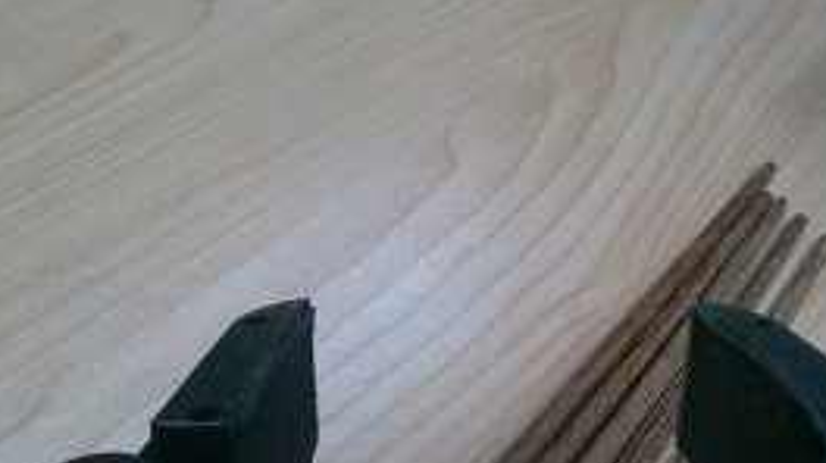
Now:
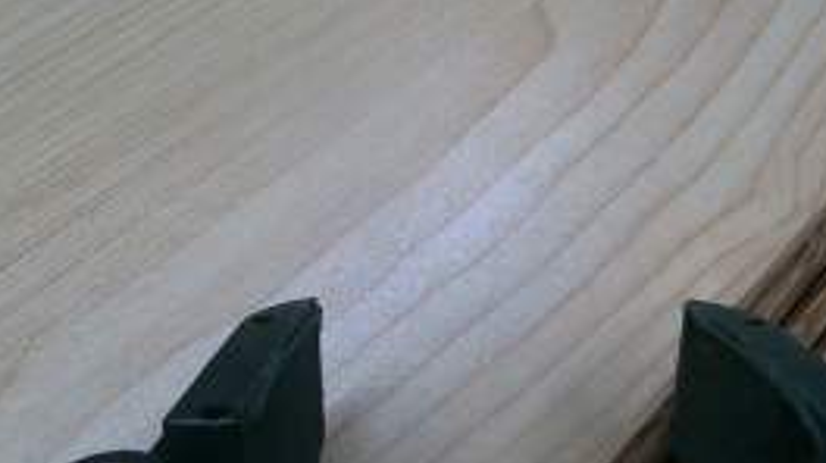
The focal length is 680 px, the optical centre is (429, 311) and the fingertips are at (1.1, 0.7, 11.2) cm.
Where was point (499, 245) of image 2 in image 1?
[414, 312]
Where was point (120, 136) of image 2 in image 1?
[124, 223]
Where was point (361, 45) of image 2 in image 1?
[312, 161]
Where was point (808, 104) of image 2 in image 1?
[634, 218]
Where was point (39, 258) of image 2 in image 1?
[61, 314]
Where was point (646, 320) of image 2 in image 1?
[516, 368]
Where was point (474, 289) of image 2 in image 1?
[396, 343]
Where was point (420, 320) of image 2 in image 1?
[356, 365]
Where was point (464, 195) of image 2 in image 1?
[389, 275]
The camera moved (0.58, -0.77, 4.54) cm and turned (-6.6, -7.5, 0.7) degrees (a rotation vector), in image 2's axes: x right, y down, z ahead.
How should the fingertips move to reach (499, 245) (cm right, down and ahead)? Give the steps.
In image 1: (414, 312)
Lens distortion: small, but the point shifts too little to triangulate reliably
Depth by eye ≈ 12.7 cm
Right of the camera = (x − centre x) × depth / focal length = (499 − 429) × 12.7 / 680 = 1.3 cm
Down from the camera = (y − centre y) × depth / focal length = (245 − 311) × 12.7 / 680 = -1.2 cm
Offset = (right, down, depth) − fingertips = (1.3, -1.2, 12.7) − (1.1, 0.7, 11.2) = (0.2, -1.9, 1.5) cm
Between the fingers? no
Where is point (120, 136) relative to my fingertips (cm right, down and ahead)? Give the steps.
In image 1: (124, 223)
Lens distortion: small
Without the rotation = (124, 223) rotated by (6.6, 7.5, -0.7) degrees = (219, 151)
Disparity in x = 219 − 120 = 99 px
Pixels from centre = 219 − 429 = -210 px
Depth = (focal length × move right − pixels from centre × move ahead) / disparity = (680 × 0.58 − (-210) × 4.54) / 99 = (394.4 − (-953.4)) / 99 = 1347.8 / 99 = 13.6 cm
Right of the camera = (x − centre x) × depth / focal length = (120 − 429) × 13.6 / 680 = -6.2 cm
Down from the camera = (y − centre y) × depth / focal length = (136 − 311) × 13.6 / 680 = -3.5 cm
Offset = (right, down, depth) − fingertips = (-6.2, -3.5, 13.6) − (1.1, 0.7, 11.2) = (-7.3, -4.2, 2.4) cm
Between the fingers? no
